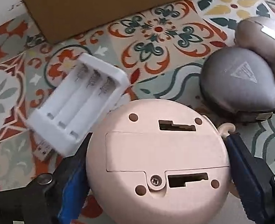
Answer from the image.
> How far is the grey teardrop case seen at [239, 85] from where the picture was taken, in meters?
approx. 0.122 meters
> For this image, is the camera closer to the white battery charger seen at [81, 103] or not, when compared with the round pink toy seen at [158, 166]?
no
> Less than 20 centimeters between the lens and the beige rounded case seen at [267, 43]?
yes
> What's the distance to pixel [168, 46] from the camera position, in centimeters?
approx. 18.2 centimeters
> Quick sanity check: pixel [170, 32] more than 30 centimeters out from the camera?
no
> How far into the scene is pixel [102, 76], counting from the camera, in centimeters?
approx. 16.2 centimeters
